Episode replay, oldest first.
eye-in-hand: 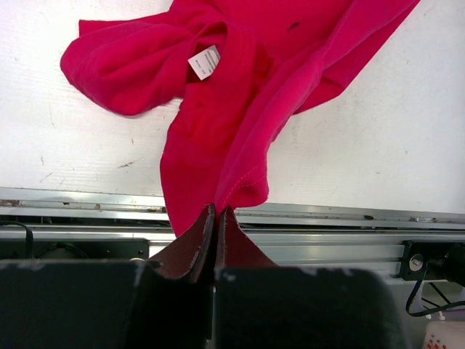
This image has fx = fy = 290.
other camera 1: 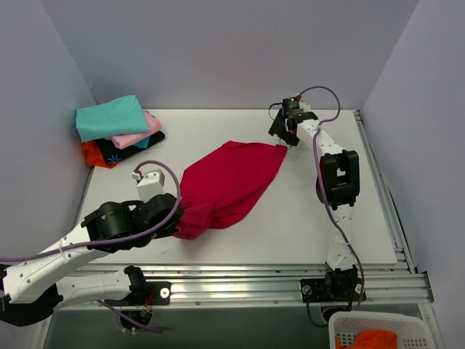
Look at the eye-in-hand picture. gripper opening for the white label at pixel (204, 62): 3 cm
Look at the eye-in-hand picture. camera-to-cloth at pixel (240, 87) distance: 32 cm
